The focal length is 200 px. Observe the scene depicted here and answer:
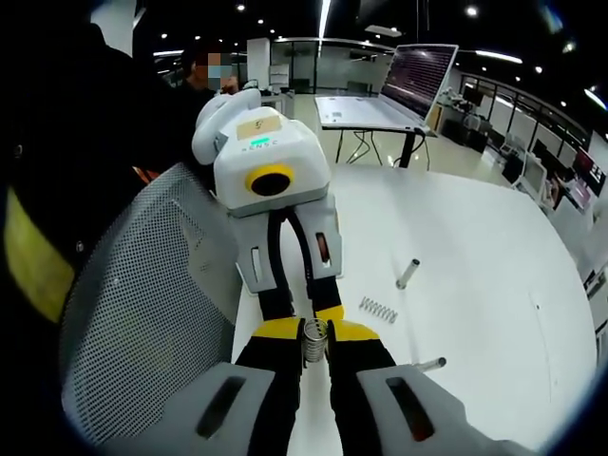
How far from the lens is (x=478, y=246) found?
318 mm

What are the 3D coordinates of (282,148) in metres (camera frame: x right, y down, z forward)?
(-0.015, -0.042, 0.095)

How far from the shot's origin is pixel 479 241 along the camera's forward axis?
0.33 meters

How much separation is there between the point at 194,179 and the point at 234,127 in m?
0.17

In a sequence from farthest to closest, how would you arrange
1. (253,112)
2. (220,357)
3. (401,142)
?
1. (401,142)
2. (220,357)
3. (253,112)

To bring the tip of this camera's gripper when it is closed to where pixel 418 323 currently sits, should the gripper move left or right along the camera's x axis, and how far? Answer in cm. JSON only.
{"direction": "right", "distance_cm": 14.0}

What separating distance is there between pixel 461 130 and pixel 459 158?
1386 mm

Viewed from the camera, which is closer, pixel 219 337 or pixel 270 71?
pixel 219 337

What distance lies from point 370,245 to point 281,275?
21.1cm

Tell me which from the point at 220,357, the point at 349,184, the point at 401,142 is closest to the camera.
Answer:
the point at 220,357

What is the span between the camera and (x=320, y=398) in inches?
6.47

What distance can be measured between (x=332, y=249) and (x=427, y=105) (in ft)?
1.44

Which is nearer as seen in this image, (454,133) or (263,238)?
(263,238)

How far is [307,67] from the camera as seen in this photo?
4.36m

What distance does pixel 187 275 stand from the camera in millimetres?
208

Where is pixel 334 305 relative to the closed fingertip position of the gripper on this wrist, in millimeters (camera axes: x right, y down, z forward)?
(12, -8, 12)

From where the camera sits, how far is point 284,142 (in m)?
0.09

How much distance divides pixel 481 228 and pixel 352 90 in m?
5.87

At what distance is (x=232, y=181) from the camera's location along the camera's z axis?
104mm

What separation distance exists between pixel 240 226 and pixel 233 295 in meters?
0.16

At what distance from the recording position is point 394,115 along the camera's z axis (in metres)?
0.43

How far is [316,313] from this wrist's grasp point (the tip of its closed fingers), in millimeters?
12

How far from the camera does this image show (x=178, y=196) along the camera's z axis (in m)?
0.21

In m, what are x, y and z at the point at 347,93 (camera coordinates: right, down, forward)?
(1.001, -3.927, 4.685)

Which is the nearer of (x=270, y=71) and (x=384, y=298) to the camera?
(x=384, y=298)

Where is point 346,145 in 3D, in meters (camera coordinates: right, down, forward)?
(0.484, -1.211, 2.631)

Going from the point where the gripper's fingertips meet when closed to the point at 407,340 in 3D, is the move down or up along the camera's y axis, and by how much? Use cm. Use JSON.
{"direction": "down", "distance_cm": 7.8}
